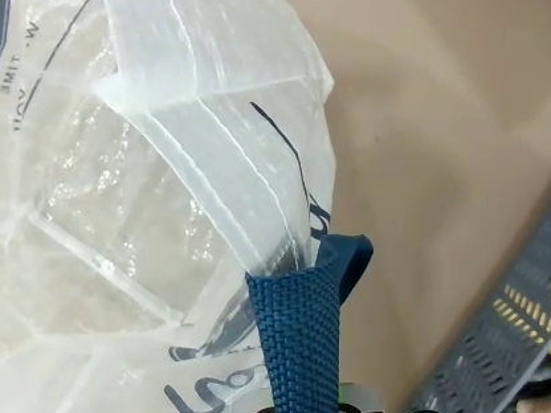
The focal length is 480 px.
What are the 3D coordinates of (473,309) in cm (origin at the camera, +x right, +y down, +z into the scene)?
(15.8, 7.9, 35.4)

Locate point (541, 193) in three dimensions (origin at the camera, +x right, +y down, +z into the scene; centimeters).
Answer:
(21.0, -1.3, 34.2)

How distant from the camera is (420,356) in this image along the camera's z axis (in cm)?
36.1

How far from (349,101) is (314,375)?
29.4 centimetres

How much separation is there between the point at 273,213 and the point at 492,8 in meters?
0.34

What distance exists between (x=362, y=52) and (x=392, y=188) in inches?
4.17

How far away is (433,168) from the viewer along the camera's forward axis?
350 millimetres

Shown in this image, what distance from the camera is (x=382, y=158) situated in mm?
354

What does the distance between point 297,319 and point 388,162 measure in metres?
0.28

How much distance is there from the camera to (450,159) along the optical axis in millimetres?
348

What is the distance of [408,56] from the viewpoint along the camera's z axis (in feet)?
1.13

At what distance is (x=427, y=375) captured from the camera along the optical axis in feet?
1.18

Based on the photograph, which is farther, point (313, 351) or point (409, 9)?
point (409, 9)

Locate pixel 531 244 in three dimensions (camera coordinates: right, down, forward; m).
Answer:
(0.194, 0.025, 0.328)

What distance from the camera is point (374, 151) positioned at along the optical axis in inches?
13.94

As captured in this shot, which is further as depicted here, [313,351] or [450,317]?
[450,317]

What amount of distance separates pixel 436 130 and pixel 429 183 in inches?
1.60

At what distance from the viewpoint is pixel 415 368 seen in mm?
362

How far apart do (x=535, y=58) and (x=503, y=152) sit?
8.3 cm

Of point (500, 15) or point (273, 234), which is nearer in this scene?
point (273, 234)

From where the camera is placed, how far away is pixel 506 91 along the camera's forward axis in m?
0.34
